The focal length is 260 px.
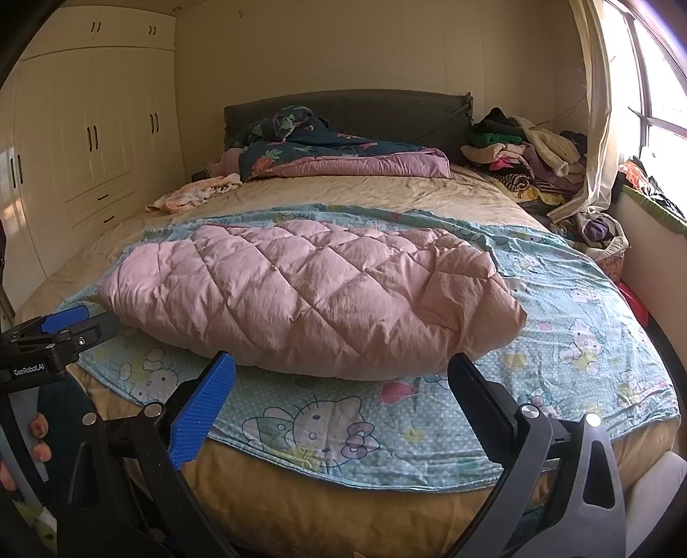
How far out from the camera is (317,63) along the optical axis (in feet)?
5.641

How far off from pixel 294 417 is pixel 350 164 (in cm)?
130.0

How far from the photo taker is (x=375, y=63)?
166.7 cm

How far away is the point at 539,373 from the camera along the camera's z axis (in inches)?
9.70

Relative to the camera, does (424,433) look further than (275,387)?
No

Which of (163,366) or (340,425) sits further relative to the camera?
(163,366)

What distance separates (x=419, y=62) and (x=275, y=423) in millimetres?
2544

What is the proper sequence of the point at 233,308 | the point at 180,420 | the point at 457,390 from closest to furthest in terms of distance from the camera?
the point at 180,420 < the point at 457,390 < the point at 233,308

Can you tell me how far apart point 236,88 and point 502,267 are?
105.12 inches

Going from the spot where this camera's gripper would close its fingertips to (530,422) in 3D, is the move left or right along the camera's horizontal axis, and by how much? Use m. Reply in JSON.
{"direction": "right", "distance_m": 0.056}

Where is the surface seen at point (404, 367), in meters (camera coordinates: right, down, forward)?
(0.058, 0.078, 0.228)

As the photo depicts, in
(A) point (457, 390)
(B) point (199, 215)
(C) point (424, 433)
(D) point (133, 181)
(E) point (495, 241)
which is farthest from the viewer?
(D) point (133, 181)

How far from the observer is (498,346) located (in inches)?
8.36

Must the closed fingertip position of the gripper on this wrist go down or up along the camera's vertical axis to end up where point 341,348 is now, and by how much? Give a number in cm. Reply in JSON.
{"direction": "down", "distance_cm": 2.5}

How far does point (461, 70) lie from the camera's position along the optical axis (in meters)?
1.558

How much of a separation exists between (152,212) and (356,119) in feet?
5.254

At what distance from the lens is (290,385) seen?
278 millimetres

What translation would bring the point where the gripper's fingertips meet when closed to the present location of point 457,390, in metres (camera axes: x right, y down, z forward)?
(0.048, 0.010, -0.031)

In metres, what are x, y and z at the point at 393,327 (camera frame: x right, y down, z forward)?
(0.048, 0.043, 0.239)

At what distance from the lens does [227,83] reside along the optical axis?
1846mm

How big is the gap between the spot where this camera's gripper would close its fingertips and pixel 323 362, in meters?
0.122

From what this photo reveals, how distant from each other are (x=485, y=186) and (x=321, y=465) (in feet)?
4.231

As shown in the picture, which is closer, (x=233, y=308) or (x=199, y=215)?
(x=233, y=308)

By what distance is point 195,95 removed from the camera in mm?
1908

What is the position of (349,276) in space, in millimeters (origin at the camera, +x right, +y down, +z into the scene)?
(8, -6, 290)

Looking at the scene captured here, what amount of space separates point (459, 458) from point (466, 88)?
2548 millimetres

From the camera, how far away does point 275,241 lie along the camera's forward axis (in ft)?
1.135
